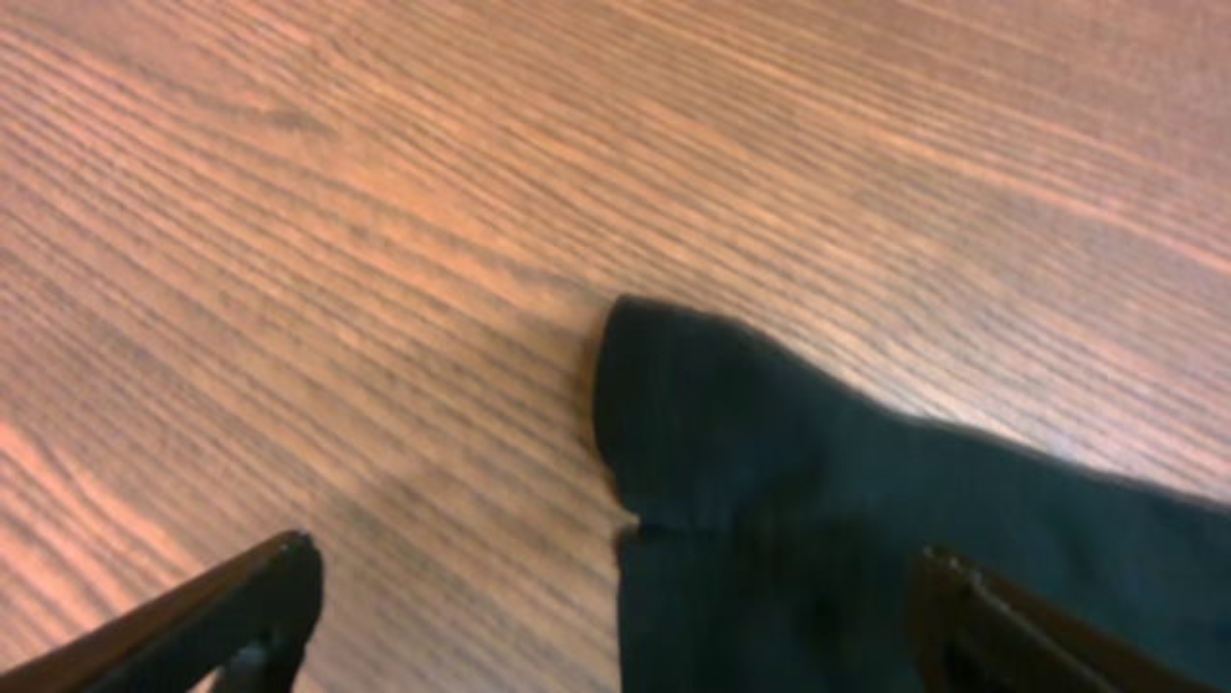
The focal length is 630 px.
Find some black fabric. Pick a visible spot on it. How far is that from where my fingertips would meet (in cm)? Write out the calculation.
Where the fingertips would meet: pixel (611, 569), depth ≈ 9.5 cm
Black fabric: pixel (793, 489), depth ≈ 15.4 cm
Ahead = object depth - fingertip depth = 15.4 - 9.5 = 5.9 cm
Right of the fingertips ≈ 4.4 cm
Down from the fingertips ≈ 0.1 cm
Straight-line distance = sqrt(ahead^2 + right^2 + down^2) = sqrt(5.9^2 + 4.4^2 + 0.1^2) = 7.4 cm
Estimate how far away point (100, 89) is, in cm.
21.1
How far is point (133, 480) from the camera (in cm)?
17.3
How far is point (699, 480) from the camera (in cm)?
15.7
